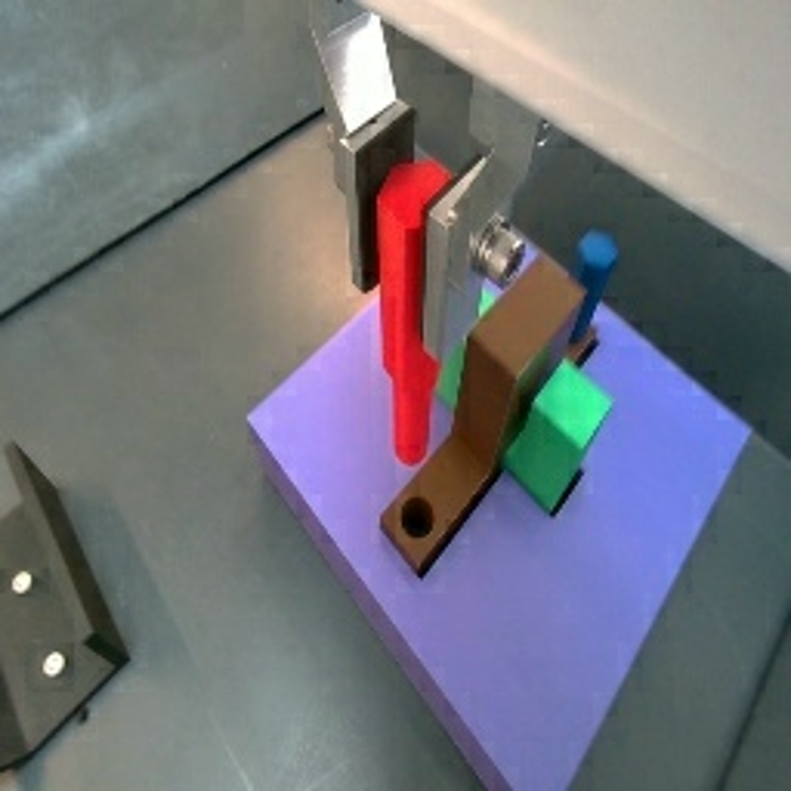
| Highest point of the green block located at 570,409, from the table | 10.9 cm |
